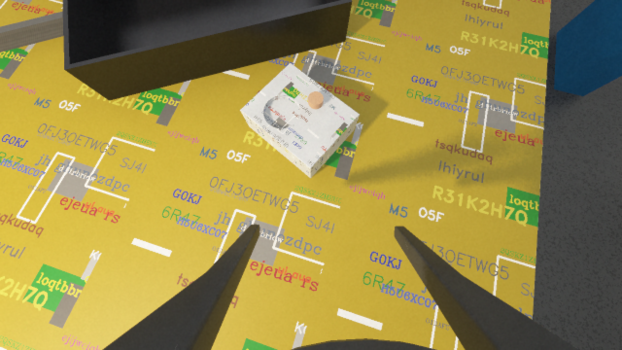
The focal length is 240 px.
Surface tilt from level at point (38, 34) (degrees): 90
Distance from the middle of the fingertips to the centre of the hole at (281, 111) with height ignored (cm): 11.7
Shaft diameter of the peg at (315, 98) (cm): 1.4
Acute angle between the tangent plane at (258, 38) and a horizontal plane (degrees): 90
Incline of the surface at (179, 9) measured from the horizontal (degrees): 0
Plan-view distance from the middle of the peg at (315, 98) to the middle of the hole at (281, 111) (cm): 3.3
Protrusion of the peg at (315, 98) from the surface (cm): 0.8
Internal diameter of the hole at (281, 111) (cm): 3.5
